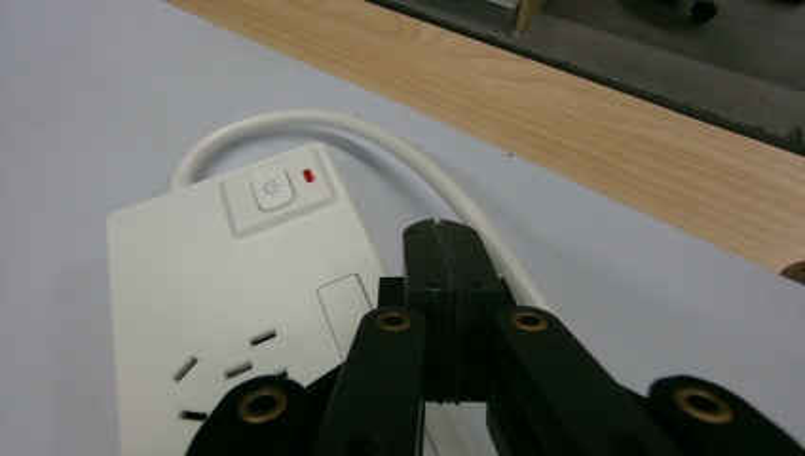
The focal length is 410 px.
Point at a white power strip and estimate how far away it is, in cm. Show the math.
Location: (243, 265)
Opposite edges: (116, 344), (374, 254)
Size in pixels = sqrt((374 - 116)^2 + (344 - 254)^2) = 273 px
True size: about 8.3 cm
Depth = focal length * true size / size in pixels = 410 * 8.3 / 273 = 12.5 cm
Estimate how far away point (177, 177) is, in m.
0.176
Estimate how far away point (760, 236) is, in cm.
18.7
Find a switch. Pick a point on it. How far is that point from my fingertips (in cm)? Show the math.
Where the fingertips would meet: at (434, 251), depth: about 11.2 cm
Switch: at (272, 187), depth: about 14.9 cm
Ahead = object depth - fingertip depth = 14.9 - 11.2 = 3.7 cm
Right of the fingertips: about -5.6 cm
Down from the fingertips: about -2.1 cm
Total distance = sqrt(ahead^2 + right^2 + down^2) = sqrt(3.7^2 + (-5.6)^2 + (-2.1)^2) = 7.0 cm
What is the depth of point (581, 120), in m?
0.230
